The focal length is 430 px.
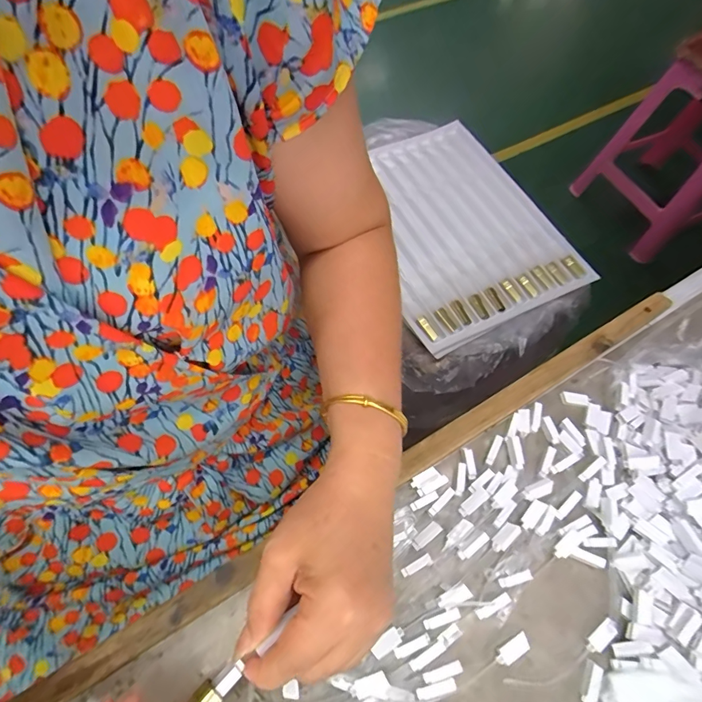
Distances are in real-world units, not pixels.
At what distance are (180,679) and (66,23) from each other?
350 mm

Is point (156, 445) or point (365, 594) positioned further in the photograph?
point (156, 445)

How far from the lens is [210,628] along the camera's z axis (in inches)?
11.54

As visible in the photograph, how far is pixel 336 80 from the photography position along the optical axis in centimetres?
20.7

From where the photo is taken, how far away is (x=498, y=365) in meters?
0.613

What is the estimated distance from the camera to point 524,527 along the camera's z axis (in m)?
0.321

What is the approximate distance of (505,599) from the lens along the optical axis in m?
0.296

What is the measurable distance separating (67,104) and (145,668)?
32.5 cm

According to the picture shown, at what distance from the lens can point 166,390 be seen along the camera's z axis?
235mm

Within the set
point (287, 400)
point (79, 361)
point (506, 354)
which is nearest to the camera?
point (79, 361)

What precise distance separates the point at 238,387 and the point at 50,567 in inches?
8.41

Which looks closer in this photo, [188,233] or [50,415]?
[188,233]

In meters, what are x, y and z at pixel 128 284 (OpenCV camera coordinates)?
(-0.096, -0.029, 0.183)

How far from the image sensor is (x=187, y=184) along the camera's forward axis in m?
0.182

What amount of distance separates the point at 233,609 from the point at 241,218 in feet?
0.876

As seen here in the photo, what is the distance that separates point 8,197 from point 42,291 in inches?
1.42

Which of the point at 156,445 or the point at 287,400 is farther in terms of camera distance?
the point at 287,400

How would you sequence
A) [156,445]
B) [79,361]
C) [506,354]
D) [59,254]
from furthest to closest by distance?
[506,354] → [156,445] → [79,361] → [59,254]

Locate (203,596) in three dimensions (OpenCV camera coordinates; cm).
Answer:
(-9.8, 16.3, 28.2)

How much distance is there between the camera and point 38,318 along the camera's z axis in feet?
0.569

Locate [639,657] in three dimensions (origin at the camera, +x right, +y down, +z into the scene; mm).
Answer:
(191, 203, 281)

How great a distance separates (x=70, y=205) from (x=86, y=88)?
4.2 cm

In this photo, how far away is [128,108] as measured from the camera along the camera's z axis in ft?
0.502
